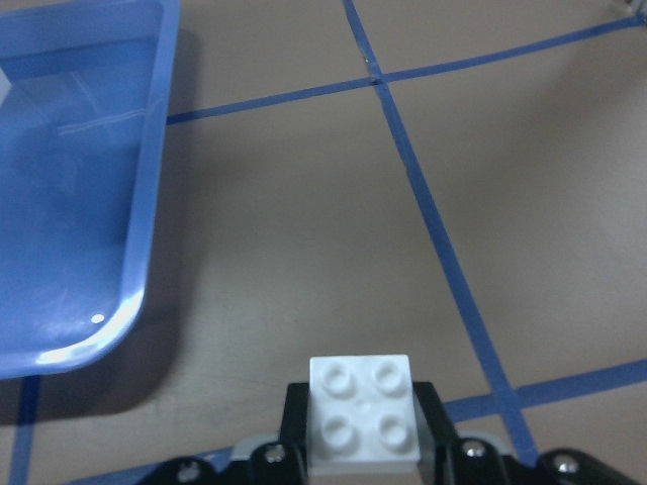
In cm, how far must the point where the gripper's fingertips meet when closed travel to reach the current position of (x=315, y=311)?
10.1

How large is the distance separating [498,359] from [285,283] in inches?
4.71

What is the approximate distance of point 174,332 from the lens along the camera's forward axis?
0.258 meters

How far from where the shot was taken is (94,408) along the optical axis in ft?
0.787

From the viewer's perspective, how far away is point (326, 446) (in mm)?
137

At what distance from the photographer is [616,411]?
0.215m

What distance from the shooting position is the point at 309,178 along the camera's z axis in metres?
0.311

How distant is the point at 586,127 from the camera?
0.311 meters

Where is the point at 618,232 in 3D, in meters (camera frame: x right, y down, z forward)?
(0.166, -0.006, 0.266)

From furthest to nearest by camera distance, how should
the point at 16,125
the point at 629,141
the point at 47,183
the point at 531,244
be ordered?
1. the point at 16,125
2. the point at 47,183
3. the point at 629,141
4. the point at 531,244

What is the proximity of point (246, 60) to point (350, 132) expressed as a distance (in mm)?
124

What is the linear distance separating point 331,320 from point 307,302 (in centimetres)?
1.7

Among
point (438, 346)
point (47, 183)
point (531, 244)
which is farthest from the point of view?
point (47, 183)

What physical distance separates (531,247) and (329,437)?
0.594 ft

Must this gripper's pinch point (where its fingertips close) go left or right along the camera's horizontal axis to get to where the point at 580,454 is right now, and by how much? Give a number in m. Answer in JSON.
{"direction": "right", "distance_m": 0.046}

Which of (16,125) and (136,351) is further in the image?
(16,125)

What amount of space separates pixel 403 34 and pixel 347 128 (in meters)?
0.116

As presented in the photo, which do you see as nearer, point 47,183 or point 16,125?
point 47,183

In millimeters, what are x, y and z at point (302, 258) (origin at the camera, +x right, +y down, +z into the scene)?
(-13, 9, 277)

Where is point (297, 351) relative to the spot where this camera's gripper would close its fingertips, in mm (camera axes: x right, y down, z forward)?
(-26, -1, 86)

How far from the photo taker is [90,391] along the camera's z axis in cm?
24.4

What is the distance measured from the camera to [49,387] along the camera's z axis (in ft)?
0.814

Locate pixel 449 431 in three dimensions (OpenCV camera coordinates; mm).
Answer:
(33, 50, 124)

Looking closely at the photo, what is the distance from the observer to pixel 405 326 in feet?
0.814

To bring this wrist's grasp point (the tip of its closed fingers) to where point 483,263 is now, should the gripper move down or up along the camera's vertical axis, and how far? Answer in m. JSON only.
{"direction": "up", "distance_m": 0.046}

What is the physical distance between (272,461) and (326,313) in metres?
0.148

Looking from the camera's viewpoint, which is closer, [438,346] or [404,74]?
[438,346]
